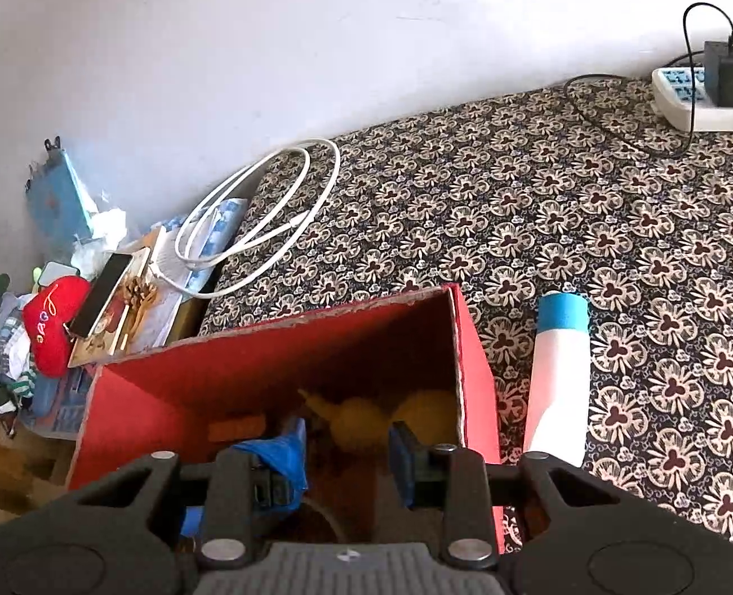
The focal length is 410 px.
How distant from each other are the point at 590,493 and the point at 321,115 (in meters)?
0.580

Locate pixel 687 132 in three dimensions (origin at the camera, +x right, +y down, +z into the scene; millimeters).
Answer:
(336, -180, 319)

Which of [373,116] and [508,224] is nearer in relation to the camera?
[508,224]

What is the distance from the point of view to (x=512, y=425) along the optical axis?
26.0 centimetres

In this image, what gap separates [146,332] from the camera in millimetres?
502

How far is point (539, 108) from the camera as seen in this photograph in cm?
43.3

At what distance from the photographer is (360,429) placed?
0.250 meters

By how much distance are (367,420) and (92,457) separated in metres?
0.209

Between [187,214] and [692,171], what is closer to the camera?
[692,171]

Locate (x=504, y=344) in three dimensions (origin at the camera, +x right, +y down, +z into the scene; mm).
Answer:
(102, 33, 297)

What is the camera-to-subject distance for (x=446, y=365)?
24.6cm

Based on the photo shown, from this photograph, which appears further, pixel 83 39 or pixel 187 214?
pixel 187 214

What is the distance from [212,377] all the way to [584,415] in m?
0.251

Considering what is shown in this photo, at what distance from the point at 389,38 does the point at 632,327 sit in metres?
0.433

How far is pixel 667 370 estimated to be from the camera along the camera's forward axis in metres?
0.228

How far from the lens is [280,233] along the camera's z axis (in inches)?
19.25

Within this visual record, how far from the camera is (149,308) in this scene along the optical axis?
0.531 metres
